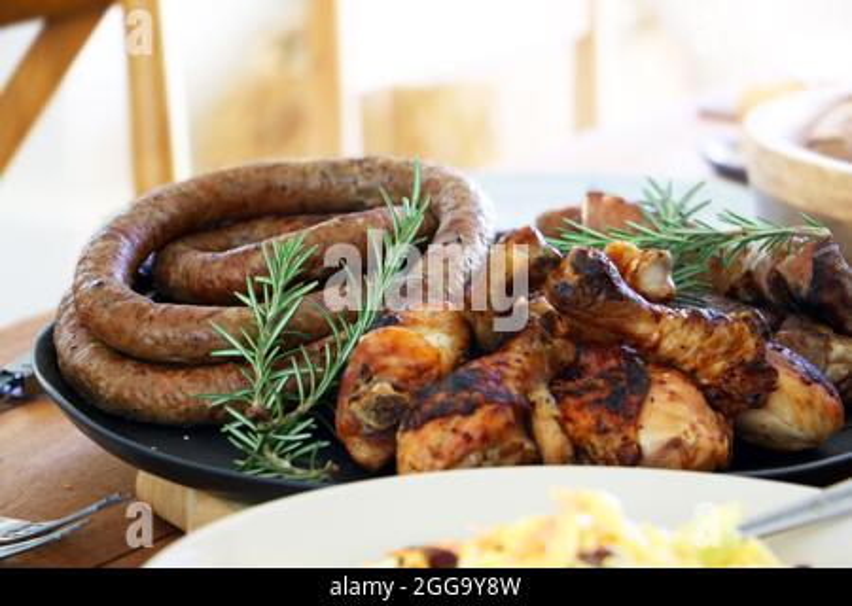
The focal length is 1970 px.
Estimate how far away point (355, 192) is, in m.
0.985
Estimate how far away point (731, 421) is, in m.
0.800
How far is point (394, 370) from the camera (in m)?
0.782
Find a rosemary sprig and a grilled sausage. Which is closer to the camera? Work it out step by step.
Rosemary sprig: pixel (296, 374), depth ~ 82.0 cm
Grilled sausage: pixel (248, 203), depth ~ 98.2 cm
Compare the depths: 82.0 < 98.2
Answer: rosemary sprig
